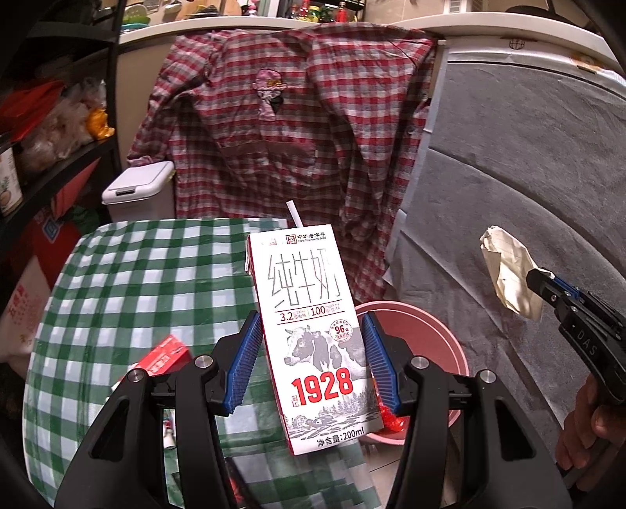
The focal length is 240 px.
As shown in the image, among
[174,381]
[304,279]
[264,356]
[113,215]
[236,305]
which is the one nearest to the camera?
[174,381]

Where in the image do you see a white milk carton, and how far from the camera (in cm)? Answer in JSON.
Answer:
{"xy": [313, 313], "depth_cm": 11.4}

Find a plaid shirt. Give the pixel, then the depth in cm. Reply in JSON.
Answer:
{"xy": [294, 137], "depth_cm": 58.3}

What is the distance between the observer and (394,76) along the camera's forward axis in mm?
379

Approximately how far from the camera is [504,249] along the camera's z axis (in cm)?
16.8

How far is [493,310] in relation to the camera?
289 millimetres

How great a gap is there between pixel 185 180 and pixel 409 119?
675 millimetres

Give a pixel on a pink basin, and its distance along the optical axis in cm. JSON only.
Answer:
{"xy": [430, 340], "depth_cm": 38.9}

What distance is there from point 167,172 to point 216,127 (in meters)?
0.198

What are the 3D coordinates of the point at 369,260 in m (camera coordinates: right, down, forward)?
(0.155, 0.014, 0.651)

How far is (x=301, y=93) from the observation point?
0.504m

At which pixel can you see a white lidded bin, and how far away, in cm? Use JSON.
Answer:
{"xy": [137, 188], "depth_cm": 48.4}

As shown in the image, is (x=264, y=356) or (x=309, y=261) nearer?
(x=309, y=261)

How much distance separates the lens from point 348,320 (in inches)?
4.56

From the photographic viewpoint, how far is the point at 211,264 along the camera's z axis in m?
0.367

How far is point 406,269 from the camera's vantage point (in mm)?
492

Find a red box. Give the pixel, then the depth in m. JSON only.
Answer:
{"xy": [164, 356], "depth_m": 0.208}

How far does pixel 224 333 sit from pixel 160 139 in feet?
2.191

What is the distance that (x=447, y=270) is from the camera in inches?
15.31

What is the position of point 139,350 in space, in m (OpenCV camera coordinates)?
(-0.218, 0.119, 0.226)

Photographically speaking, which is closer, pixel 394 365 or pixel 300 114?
pixel 394 365

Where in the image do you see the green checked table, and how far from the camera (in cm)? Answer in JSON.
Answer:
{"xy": [137, 282], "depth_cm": 30.5}

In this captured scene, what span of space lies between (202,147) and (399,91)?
1.965ft
